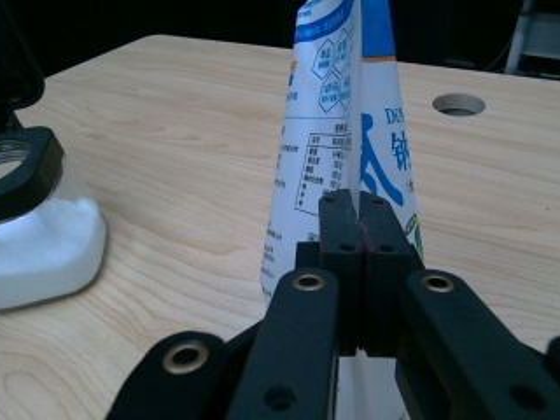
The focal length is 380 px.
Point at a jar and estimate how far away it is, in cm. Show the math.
Location: (27, 226)
Opposite edges: (4, 133), (37, 301)
Apparent span = sqrt((37 - 4)^2 + (301 - 133)^2) = 171 px
True span: about 10.2 cm
Depth = focal length * true span / apparent span = 380 * 10.2 / 171 = 22.7 cm
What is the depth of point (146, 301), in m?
0.226
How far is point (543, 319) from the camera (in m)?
0.195
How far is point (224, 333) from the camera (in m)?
0.205
